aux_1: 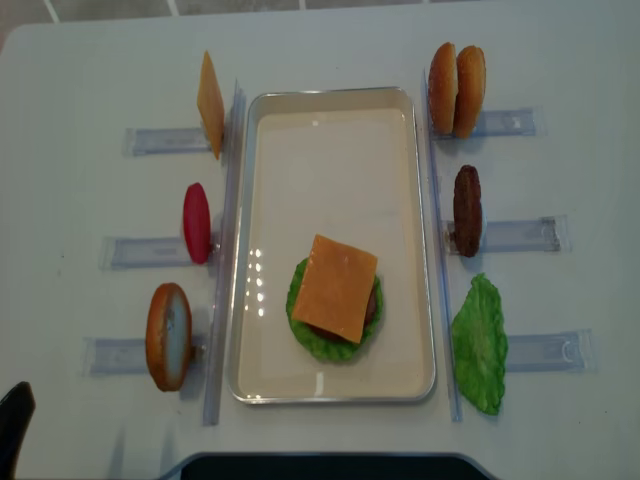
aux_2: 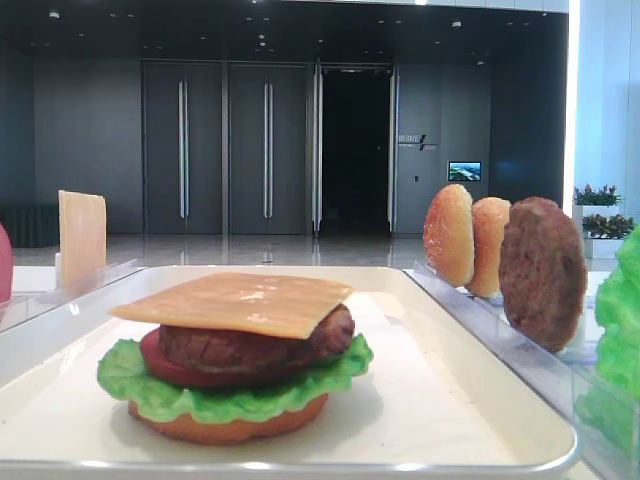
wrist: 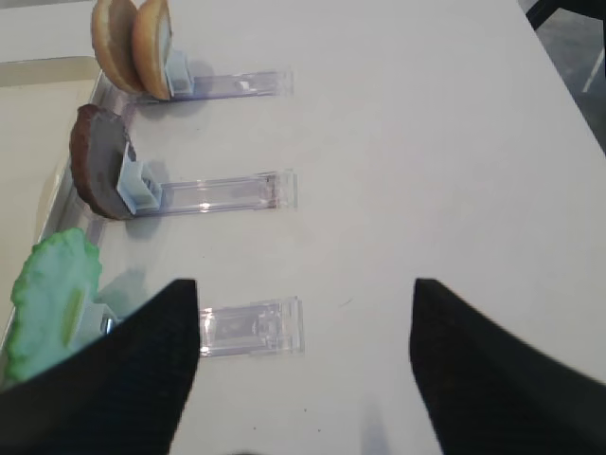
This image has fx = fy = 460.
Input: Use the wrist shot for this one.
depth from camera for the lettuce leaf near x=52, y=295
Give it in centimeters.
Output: 27.6 centimeters.
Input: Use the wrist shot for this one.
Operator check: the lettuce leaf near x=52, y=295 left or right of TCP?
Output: Left.
